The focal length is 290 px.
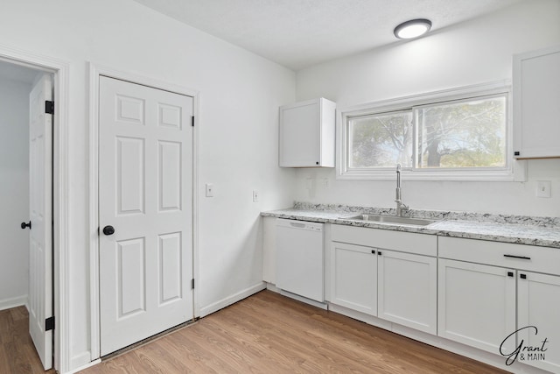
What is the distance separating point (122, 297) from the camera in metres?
2.17

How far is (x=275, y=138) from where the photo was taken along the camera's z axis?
3512mm

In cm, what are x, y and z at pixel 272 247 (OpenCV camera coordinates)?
(-8, 68, 328)

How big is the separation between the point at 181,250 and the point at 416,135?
8.11ft

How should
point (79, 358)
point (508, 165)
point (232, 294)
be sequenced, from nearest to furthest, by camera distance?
point (79, 358), point (508, 165), point (232, 294)

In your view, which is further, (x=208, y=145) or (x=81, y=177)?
(x=208, y=145)

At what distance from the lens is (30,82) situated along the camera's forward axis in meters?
3.04

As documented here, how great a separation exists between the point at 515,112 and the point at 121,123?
2876mm

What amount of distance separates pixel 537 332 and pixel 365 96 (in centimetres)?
241

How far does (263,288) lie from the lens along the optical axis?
340cm

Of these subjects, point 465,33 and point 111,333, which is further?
point 465,33

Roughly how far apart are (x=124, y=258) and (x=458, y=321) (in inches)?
97.2

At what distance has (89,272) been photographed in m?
2.00

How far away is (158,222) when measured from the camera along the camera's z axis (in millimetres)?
2369

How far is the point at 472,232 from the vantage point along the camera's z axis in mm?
2012

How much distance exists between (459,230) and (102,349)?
8.73 feet

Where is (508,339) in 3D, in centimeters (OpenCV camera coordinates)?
(148, 99, 190)

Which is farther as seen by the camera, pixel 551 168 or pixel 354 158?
pixel 354 158

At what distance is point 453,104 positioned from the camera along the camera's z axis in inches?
106

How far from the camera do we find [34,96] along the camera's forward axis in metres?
2.16

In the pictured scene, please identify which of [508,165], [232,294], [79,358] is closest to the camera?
[79,358]

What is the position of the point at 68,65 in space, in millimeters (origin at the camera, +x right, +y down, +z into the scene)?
(-1374, -791, 1900)

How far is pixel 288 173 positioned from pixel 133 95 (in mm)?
1998
